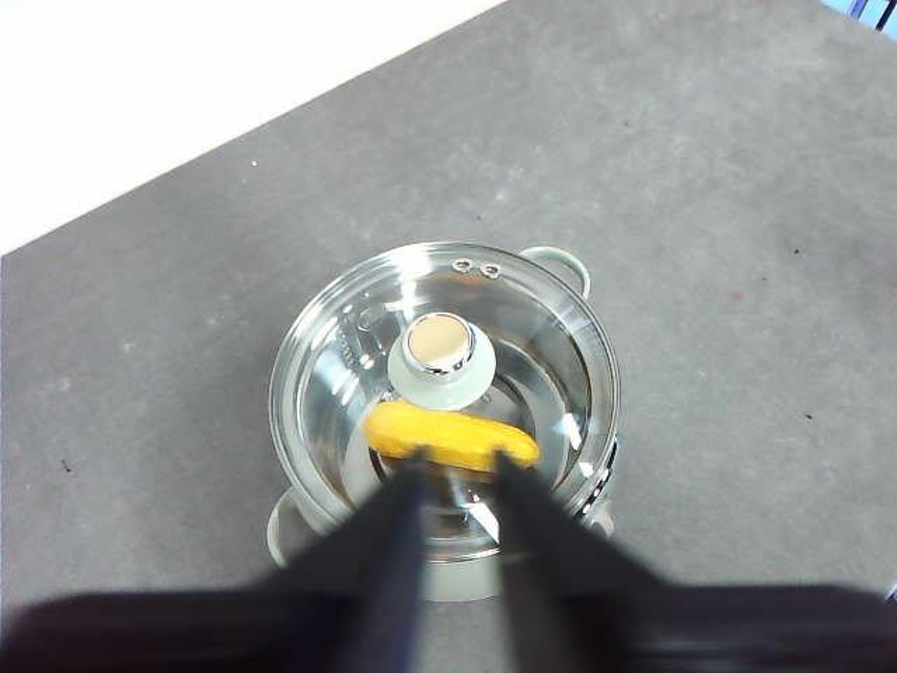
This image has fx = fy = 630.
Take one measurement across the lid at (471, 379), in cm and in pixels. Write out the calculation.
True size ~ 24.1 cm
Opposite edges: (270, 394), (615, 369)
Apparent size = sqrt((615 - 270)**2 + (394 - 369)**2) = 346 px
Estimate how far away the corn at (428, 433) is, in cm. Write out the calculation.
True size ~ 12.0 cm
Opposite edges: (364, 424), (539, 451)
Apparent size = sqrt((539 - 364)**2 + (451 - 424)**2) = 177 px
Depth = focal length * true size / apparent size = 630 * 12.0 / 177 = 42.7 cm
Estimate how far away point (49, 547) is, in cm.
53.1
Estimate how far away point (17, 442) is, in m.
0.583
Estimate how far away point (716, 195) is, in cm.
69.9
